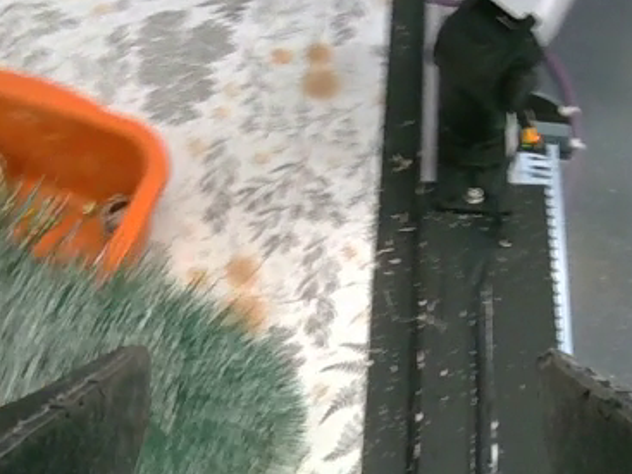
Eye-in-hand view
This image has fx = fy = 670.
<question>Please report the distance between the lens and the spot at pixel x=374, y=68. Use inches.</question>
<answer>27.7</answer>
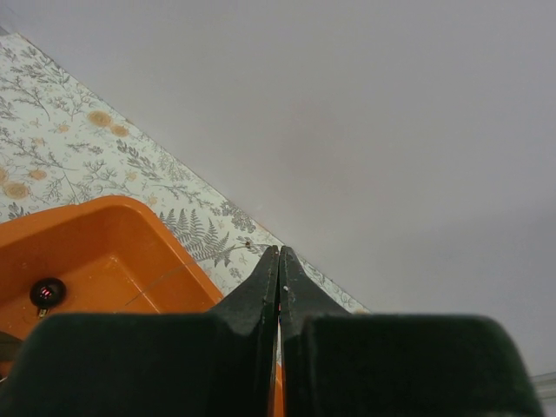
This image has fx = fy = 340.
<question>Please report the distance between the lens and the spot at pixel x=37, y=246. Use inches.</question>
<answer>14.6</answer>
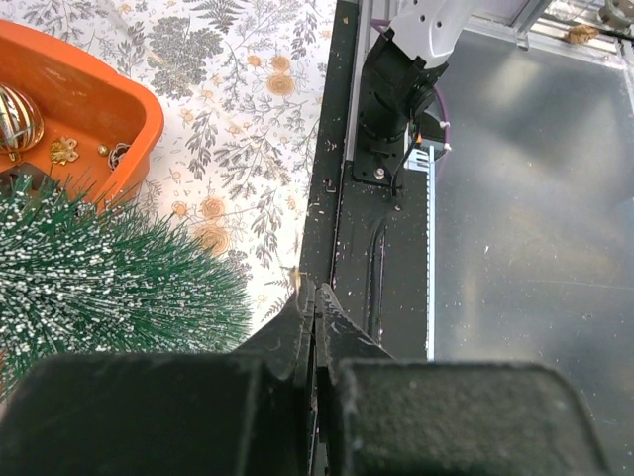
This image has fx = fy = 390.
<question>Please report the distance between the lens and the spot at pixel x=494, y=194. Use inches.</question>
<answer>21.8</answer>
